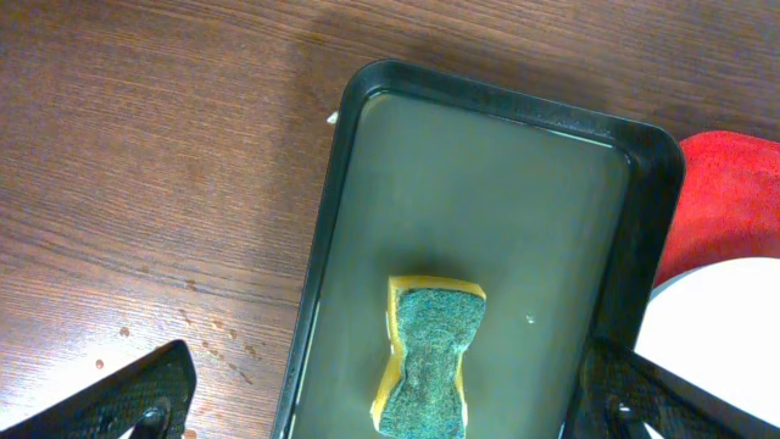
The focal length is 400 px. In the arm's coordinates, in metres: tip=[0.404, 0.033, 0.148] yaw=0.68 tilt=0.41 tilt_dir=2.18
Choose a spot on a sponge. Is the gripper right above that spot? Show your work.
Sponge: at (434, 304)
Going straight down, the gripper lands at: (382, 262)
Offset right in the image: about 0.030 m
Offset up in the image: about -0.020 m
Image right, in the arm's axes = (cos(yaw), sin(yaw)) = (cos(0.68), sin(0.68)) = (0.778, 0.629)
Image up, in the arm's axes = (-sin(yaw), cos(yaw)) = (-0.629, 0.778)
Move = offset right * image right + offset up * image up = 0.030 * (0.778, 0.629) + (-0.020) * (-0.629, 0.778) = (0.036, 0.003) m
Target = tip + move = (0.404, 0.033) + (0.036, 0.003) = (0.440, 0.036) m
Length of the move = sqrt(0.036^2 + 0.003^2) = 0.036 m
Lined up (within 0.02 m)? 0.036 >= 0.02, so no
